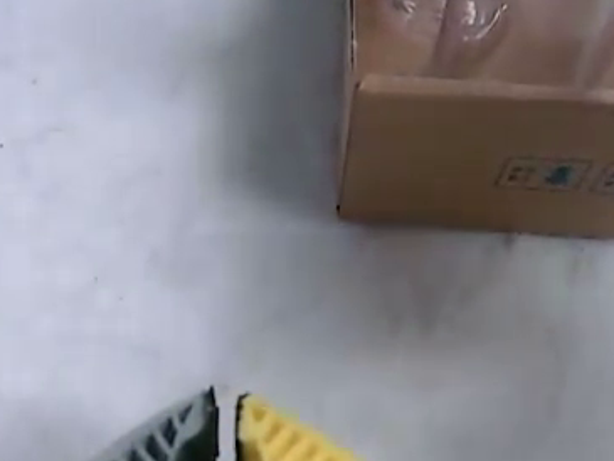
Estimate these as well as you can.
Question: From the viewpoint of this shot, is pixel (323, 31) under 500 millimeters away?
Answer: yep

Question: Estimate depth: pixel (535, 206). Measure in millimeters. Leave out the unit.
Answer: 191

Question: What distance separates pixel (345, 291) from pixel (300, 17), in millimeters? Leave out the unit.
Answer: 93

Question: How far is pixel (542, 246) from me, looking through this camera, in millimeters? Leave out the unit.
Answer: 199

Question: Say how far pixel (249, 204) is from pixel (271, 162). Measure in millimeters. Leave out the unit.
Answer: 15

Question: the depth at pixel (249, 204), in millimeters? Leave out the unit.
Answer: 201

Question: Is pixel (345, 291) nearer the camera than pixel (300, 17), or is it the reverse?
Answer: pixel (345, 291)

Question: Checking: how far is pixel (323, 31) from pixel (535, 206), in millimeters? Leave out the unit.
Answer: 86

